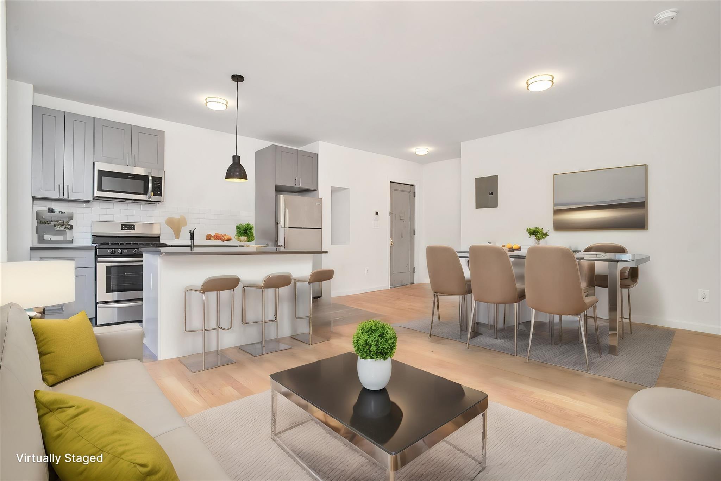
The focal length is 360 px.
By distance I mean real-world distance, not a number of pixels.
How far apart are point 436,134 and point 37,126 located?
16.8ft

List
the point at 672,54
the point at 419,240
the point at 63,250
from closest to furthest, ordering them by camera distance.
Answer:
the point at 672,54 < the point at 63,250 < the point at 419,240

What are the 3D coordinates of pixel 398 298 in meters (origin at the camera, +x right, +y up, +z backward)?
(0.66, -1.01, -6.20)

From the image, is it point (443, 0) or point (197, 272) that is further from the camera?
point (197, 272)

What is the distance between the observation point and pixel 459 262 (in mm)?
3705

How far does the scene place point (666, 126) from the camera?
13.8 ft

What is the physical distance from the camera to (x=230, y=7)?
258 centimetres

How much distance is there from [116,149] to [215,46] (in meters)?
2.29

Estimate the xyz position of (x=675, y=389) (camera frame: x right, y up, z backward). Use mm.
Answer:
(1222, -579, -1389)

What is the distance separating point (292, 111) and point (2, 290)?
3.71 meters

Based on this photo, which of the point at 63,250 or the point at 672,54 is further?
the point at 63,250

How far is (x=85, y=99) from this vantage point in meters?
4.30

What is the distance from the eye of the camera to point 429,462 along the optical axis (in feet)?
5.65

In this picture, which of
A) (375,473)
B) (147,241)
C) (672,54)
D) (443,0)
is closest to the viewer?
(375,473)

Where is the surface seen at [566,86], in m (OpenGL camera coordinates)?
(2.24, 1.68, -3.89)

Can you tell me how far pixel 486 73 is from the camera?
3605 mm

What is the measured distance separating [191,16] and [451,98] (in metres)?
2.83

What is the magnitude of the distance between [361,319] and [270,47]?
322cm

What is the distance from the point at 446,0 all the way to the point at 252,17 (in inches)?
56.1

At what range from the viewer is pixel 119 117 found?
4688mm

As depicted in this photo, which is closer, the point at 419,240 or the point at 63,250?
the point at 63,250

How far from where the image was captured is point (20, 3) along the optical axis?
2.53m

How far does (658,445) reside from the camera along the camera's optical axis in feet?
3.91
